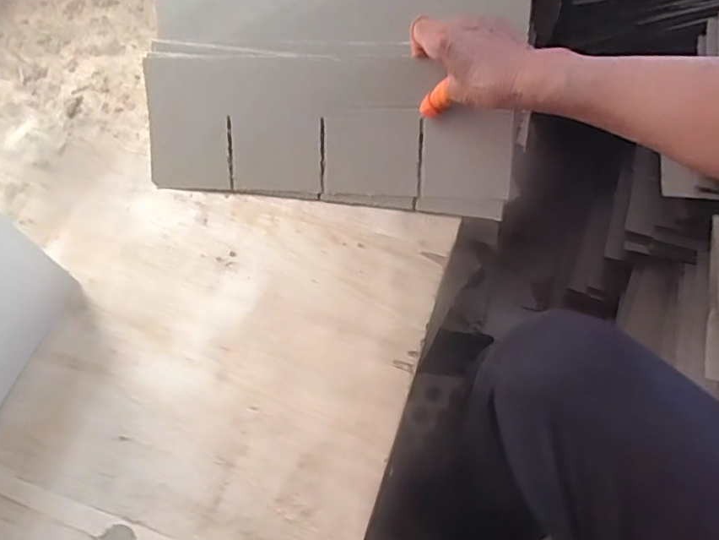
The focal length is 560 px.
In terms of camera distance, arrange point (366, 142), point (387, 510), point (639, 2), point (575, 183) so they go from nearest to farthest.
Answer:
1. point (366, 142)
2. point (639, 2)
3. point (387, 510)
4. point (575, 183)

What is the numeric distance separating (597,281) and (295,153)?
1.549 feet

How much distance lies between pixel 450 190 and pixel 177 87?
11.54 inches

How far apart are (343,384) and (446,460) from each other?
0.278 m

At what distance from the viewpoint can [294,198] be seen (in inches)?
22.50

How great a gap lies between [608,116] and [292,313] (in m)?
0.312

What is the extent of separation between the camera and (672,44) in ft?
2.058

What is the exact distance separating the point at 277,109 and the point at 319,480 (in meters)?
0.344

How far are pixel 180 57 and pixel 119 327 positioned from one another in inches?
10.59

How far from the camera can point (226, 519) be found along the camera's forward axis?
0.441 metres

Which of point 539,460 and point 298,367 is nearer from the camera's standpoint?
point 539,460

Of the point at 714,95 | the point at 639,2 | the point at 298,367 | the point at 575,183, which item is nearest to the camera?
the point at 714,95

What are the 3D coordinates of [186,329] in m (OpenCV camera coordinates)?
(-0.158, 0.054, 0.521)

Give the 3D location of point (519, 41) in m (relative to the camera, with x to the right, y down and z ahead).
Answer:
(0.127, -0.182, 0.431)

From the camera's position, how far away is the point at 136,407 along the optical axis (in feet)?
1.609

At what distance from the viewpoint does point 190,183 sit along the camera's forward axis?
591 millimetres

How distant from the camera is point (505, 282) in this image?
0.886 m

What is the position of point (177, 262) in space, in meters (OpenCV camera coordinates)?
(-0.179, -0.008, 0.557)

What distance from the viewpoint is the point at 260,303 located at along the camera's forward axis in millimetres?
527

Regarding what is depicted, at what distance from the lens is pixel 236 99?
1.813ft

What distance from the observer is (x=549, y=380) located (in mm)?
354

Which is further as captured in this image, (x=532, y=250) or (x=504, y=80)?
(x=532, y=250)
